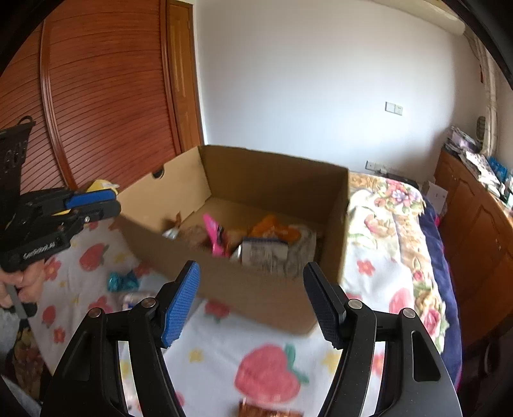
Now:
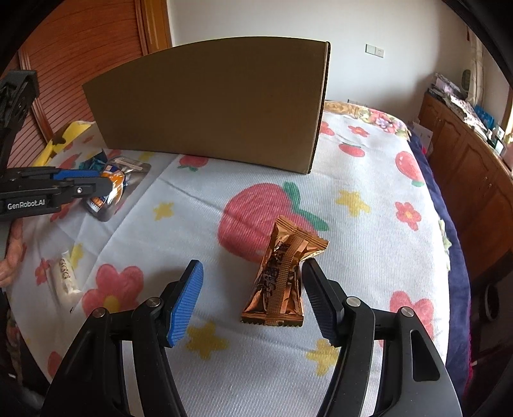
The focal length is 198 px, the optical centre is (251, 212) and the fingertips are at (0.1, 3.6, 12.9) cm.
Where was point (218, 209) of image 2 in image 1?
[235, 363]
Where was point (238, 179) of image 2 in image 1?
[252, 337]
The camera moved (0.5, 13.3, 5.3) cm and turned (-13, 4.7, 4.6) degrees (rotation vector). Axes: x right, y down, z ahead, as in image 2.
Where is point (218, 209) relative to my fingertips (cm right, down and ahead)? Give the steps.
Same point in image 1: (235, 363)
Lens distortion: too large to triangulate
Depth by eye ≈ 15.9 cm
Right of the camera = (x - centre x) × depth / focal length = (218 - 251) × 15.9 / 198 = -2.7 cm
Down from the camera = (y - centre y) × depth / focal length = (209 - 212) × 15.9 / 198 = -0.2 cm
From the fingertips = (right, down, depth) - fingertips = (-2.7, -0.2, 15.9) - (0.1, 3.6, 12.9) = (-2.8, -3.8, 3.0) cm
Between the fingers? no
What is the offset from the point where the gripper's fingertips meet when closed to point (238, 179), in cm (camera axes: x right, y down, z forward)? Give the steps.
Same point in image 1: (252, 337)
Lens distortion: too large to triangulate
Depth by eye ≈ 18.2 cm
Right of the camera = (x - centre x) × depth / focal length = (238 - 251) × 18.2 / 198 = -1.2 cm
Down from the camera = (y - centre y) × depth / focal length = (179 - 212) × 18.2 / 198 = -3.0 cm
From the fingertips = (right, down, depth) - fingertips = (-1.2, -3.0, 18.2) - (0.1, 3.6, 12.9) = (-1.3, -6.6, 5.3) cm
Between the fingers? no
